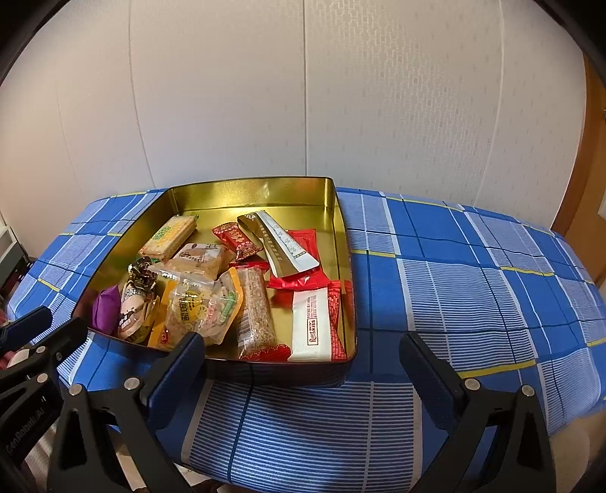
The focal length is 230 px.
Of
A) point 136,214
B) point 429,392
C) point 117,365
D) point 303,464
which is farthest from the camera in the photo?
point 136,214

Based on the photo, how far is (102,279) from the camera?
0.649ft

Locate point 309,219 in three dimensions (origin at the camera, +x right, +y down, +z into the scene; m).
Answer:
(0.011, -0.066, 0.335)

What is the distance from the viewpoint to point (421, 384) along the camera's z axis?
0.254 feet

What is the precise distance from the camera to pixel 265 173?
0.454 metres

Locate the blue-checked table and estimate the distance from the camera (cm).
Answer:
[474, 288], 23.3 cm

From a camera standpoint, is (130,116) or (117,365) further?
(130,116)

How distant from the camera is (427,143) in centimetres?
36.0

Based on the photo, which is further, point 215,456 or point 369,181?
point 369,181

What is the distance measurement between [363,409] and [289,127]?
17.45 inches

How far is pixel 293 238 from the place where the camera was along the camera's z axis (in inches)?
11.03

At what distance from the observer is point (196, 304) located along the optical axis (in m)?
0.187

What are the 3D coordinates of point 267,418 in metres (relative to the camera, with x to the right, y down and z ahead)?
(-0.026, 0.117, 0.147)

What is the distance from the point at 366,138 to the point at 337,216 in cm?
21.9

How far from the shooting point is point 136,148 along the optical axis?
416 millimetres

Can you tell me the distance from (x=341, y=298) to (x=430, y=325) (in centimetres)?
9.7

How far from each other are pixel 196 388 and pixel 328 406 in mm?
110

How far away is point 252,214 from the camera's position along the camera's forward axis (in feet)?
1.006
